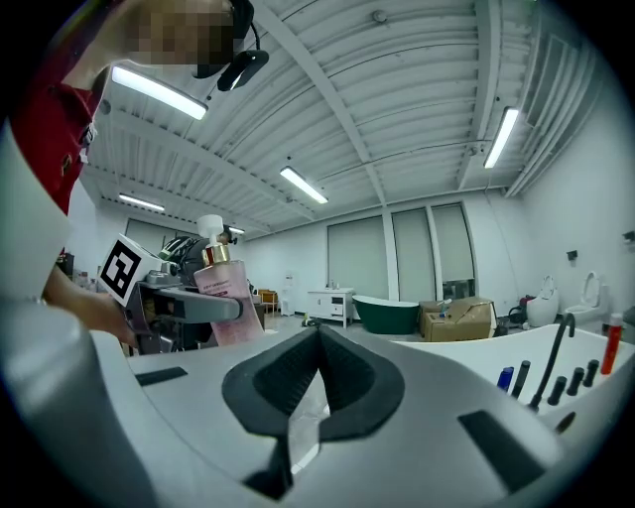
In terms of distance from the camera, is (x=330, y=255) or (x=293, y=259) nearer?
(x=330, y=255)

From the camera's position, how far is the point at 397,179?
8.946ft

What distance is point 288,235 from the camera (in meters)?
5.102

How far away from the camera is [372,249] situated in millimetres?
3681

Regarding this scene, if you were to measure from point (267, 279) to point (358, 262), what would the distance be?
333.6 cm

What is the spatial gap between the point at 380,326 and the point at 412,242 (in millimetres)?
2053

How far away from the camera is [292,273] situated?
4749 millimetres

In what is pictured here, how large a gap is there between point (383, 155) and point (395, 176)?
2.213 feet

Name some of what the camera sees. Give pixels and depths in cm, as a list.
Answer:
- bottle (220, 289): 15.9 cm
- green bathtub (398, 313): 241.2 cm

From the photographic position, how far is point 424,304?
7.673ft

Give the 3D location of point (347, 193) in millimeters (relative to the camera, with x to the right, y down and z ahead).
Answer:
(698, -1382, 3390)

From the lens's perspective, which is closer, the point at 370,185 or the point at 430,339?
the point at 430,339

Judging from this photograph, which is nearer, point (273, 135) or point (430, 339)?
point (430, 339)

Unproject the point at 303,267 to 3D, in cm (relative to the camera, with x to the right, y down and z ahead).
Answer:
(-47.3, 47.8, 459.1)

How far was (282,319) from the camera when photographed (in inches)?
144.56

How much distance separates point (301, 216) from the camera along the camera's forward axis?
180.85 inches

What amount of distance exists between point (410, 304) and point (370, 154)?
2.878m

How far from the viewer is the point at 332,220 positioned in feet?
14.165
